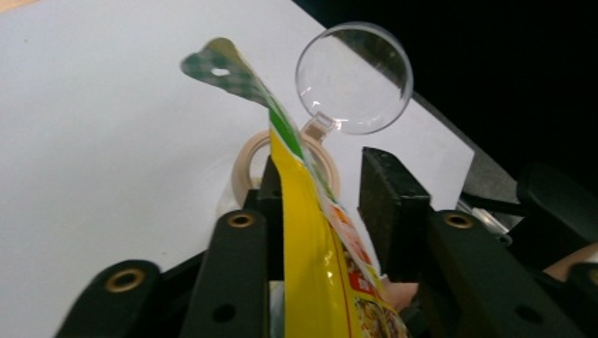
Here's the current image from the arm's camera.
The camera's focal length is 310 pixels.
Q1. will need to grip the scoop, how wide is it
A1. 0.08 meters

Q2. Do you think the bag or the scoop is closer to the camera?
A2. the bag

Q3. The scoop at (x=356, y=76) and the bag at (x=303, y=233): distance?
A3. 0.16 meters

